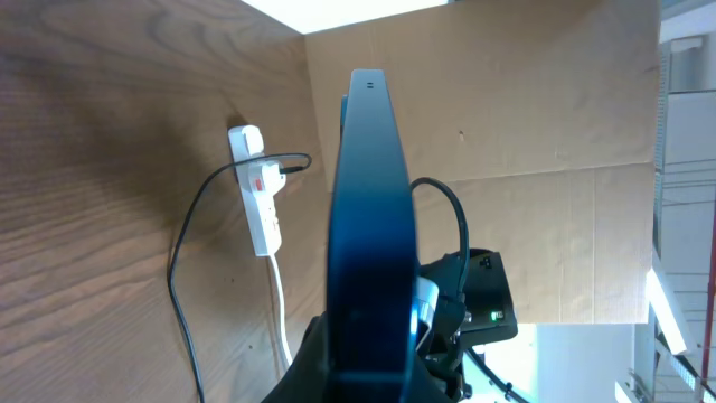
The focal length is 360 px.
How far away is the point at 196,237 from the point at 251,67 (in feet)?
1.09

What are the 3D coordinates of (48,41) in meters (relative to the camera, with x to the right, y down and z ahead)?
(-0.253, -0.129, 0.291)

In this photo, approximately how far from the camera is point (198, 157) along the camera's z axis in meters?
0.47

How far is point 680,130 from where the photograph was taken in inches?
114.98

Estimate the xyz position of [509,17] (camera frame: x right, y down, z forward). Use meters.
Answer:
(0.322, -0.400, 0.781)

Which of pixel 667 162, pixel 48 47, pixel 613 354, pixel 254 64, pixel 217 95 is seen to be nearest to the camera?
pixel 48 47

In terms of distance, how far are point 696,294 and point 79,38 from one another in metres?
4.42

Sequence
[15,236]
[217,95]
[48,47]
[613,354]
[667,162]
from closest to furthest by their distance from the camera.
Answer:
[15,236] → [48,47] → [217,95] → [667,162] → [613,354]

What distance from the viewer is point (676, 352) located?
113.23 inches

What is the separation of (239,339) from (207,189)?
0.718ft

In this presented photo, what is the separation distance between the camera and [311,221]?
2.806ft

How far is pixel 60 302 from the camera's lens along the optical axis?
0.925 ft

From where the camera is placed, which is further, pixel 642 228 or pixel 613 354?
pixel 613 354

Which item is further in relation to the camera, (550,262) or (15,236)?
(550,262)

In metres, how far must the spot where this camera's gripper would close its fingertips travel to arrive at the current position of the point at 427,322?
0.09

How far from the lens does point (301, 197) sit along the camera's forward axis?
80.5 centimetres

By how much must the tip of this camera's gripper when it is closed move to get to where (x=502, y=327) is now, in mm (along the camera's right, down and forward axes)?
(107, 60, 176)

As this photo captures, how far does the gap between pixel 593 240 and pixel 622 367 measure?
3.73 metres

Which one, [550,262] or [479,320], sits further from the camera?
[550,262]

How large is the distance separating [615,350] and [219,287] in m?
4.30

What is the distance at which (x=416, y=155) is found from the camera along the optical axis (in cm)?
89.8

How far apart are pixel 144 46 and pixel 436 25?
0.64 m

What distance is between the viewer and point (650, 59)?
740 mm

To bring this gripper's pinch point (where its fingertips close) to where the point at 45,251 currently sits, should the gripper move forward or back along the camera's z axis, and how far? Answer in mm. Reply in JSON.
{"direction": "forward", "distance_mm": 178}

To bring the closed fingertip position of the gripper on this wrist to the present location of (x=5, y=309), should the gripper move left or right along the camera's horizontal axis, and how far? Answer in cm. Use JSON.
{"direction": "left", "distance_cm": 24.2}

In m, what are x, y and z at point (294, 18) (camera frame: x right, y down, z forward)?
(-0.142, -0.394, 0.777)

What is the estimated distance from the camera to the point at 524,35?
0.78 m
